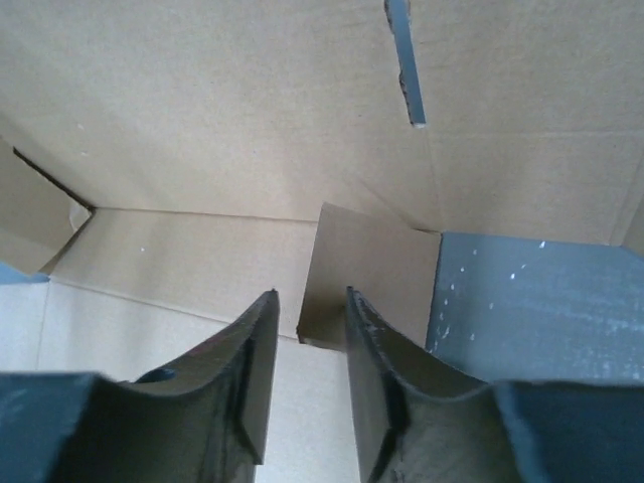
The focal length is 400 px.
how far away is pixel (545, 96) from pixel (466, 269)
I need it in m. About 0.081 meters, straight-line.
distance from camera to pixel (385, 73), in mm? Roughly 112 millimeters.
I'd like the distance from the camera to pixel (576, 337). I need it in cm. It's roughly 14.6 centimeters from the lens.
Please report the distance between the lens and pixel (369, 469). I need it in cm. It's roughly 9.4 centimeters from the lens.
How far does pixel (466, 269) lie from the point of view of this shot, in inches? The depth is 6.6 inches.
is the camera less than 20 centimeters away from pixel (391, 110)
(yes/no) Yes
